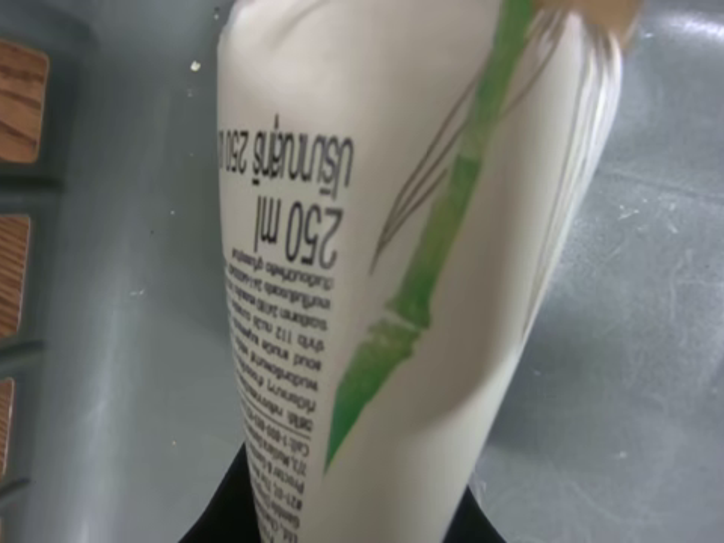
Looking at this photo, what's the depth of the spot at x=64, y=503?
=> 122 mm.
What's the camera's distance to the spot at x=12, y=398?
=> 107 mm.
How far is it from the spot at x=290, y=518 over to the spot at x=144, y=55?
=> 90 mm.
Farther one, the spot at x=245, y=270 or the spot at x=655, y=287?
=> The spot at x=655, y=287.
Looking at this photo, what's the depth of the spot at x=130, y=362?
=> 117 mm.
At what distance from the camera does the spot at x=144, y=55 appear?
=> 96 mm.
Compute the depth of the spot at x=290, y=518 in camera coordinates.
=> 61 mm.
